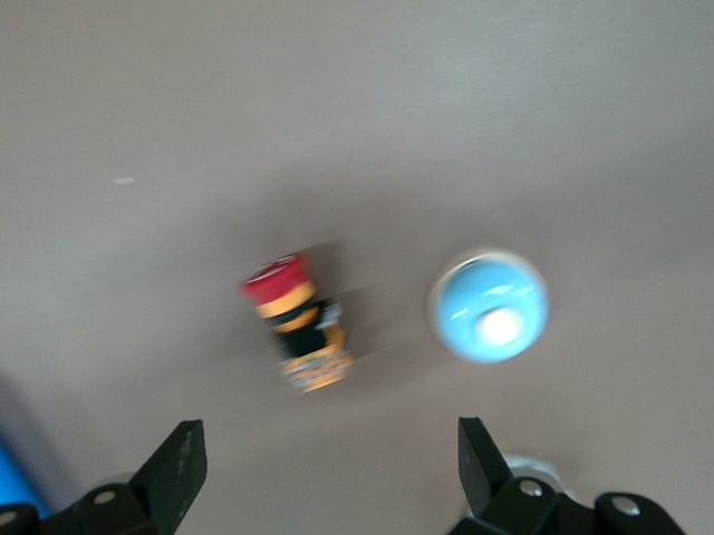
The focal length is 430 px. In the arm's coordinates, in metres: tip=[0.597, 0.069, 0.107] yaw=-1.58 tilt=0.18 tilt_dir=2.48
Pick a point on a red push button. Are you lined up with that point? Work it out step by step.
Red push button: at (296, 323)
Where the gripper would land: (359, 317)
Error right in the picture ≈ -0.034 m
Error up in the picture ≈ 0.005 m
Picture right, in the arm's axes = (cos(yaw), sin(yaw)) = (cos(-1.58), sin(-1.58)) = (-0.009, -1.000)
Picture up, in the arm's axes = (-sin(yaw), cos(yaw)) = (1.000, -0.009)
Move = error right · picture right + error up · picture up = -0.034 · (-0.009, -1.000) + 0.005 · (1.000, -0.009) = (0.005, 0.034) m
New position = tip + move = (0.597, 0.069) + (0.005, 0.034) = (0.602, 0.103) m
Length of the move = √(0.005² + 0.034²) = 0.034 m
Lined up (within 0.02 m)? 0.034 ≥ 0.02, so no
